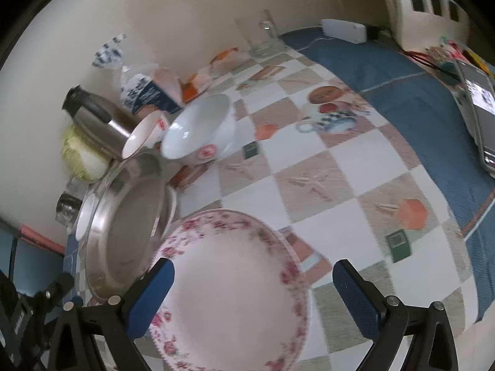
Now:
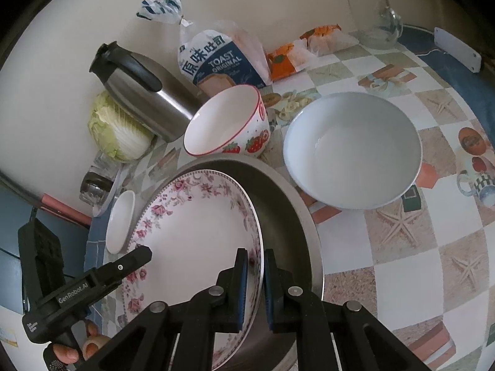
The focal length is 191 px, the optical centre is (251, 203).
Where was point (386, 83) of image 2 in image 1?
[256, 82]
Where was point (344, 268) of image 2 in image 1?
[203, 205]
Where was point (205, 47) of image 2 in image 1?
[136, 87]
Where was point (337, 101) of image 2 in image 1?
[200, 105]
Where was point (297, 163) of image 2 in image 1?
[170, 147]
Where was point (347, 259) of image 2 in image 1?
[205, 199]
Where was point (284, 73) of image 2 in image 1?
[192, 96]
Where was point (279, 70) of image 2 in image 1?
[187, 94]
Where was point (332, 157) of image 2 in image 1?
[195, 140]
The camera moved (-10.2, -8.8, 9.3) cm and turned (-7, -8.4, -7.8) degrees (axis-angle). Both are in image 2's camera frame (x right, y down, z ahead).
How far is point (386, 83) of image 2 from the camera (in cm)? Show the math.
Match in image 1: (256, 82)
Lens distortion: too large to triangulate
Depth by eye ≈ 17.4 cm
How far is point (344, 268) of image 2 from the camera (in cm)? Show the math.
Match in image 1: (203, 205)
Lens distortion: too large to triangulate
Depth by eye ≈ 14.3 cm
